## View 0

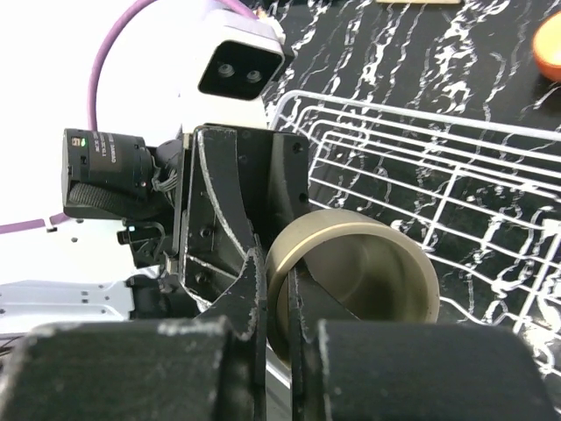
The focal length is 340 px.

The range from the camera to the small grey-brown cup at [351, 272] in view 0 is 16.0 centimetres.
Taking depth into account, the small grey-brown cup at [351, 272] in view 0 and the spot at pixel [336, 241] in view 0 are 1.8 centimetres apart.
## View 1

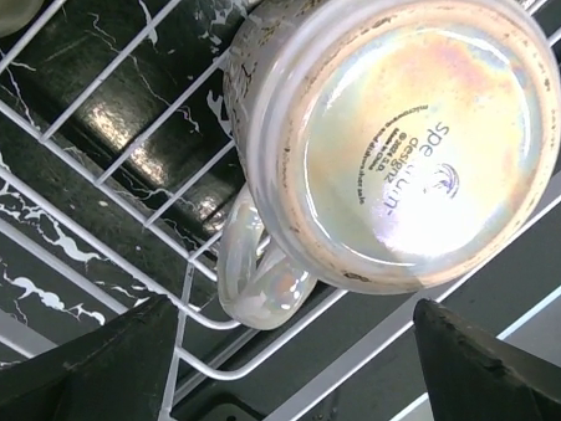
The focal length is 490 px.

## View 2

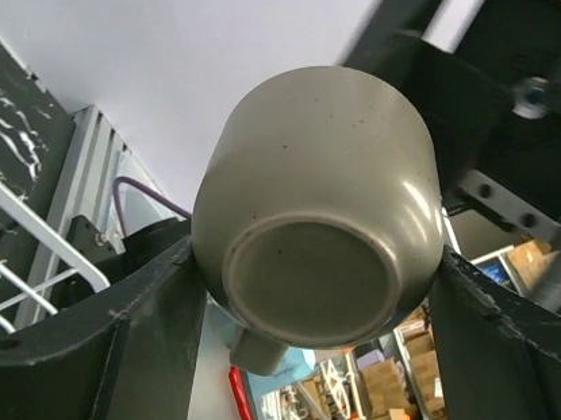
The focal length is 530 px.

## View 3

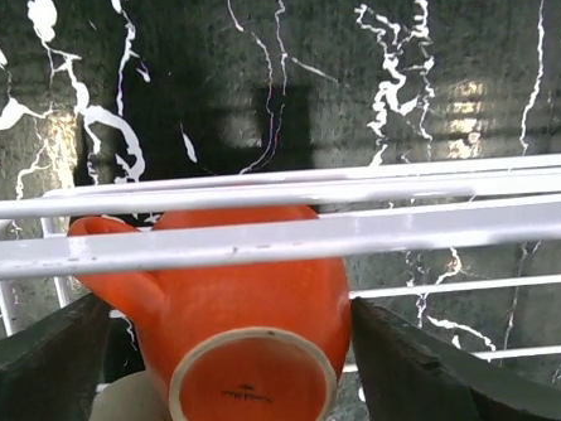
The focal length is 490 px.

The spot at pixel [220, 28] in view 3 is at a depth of 16.0 centimetres.
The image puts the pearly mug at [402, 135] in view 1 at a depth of 11.8 centimetres.
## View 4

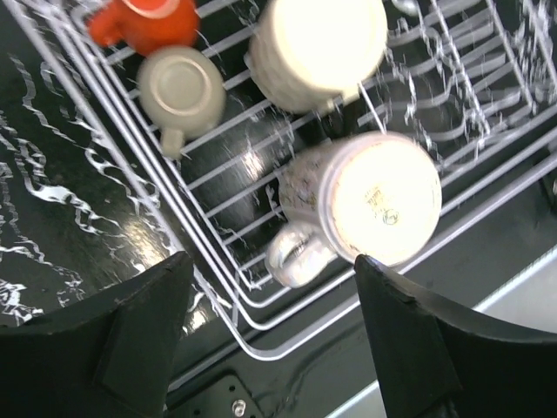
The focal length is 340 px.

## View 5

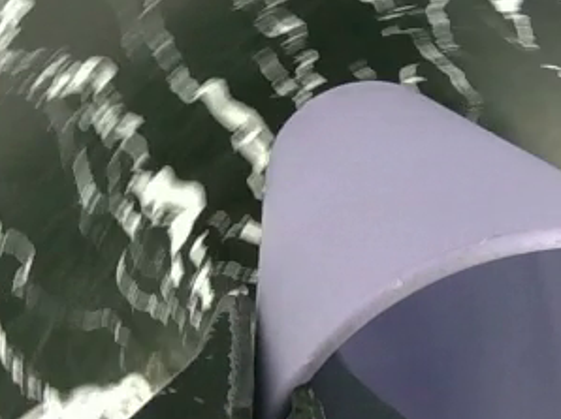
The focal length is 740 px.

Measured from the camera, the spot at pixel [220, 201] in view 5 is 38.0 centimetres away.
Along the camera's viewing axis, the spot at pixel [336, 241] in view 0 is 15.4 centimetres out.
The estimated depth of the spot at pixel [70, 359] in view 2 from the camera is 7.0 centimetres.
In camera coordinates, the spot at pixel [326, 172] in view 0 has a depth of 51.5 centimetres.
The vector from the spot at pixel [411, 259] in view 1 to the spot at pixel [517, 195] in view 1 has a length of 3.4 centimetres.
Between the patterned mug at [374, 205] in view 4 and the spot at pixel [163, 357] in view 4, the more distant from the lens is the patterned mug at [374, 205] in view 4.
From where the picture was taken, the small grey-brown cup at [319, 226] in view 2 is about 10.9 centimetres away.
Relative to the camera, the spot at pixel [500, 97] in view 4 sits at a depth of 38.2 centimetres.
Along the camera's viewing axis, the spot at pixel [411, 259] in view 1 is 13.2 centimetres out.
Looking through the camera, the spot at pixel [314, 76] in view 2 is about 13.6 centimetres away.
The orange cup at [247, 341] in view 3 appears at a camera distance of 9.9 centimetres.
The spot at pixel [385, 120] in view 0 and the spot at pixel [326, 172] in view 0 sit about 11.1 centimetres from each other.
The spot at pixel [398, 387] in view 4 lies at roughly 9.4 centimetres from the camera.
